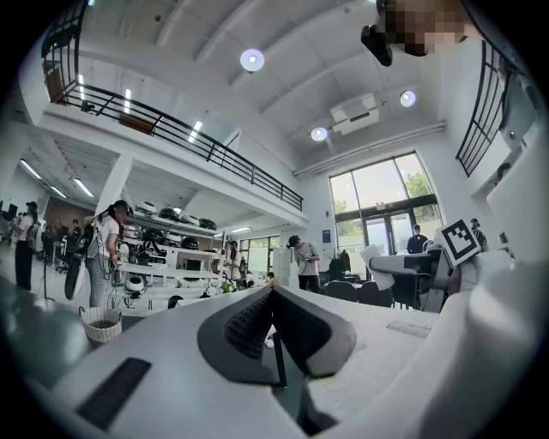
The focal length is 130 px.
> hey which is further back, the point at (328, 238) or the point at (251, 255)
point at (251, 255)
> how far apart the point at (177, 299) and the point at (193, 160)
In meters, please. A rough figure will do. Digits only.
2.4
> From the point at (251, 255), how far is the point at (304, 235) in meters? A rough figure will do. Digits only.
3.3
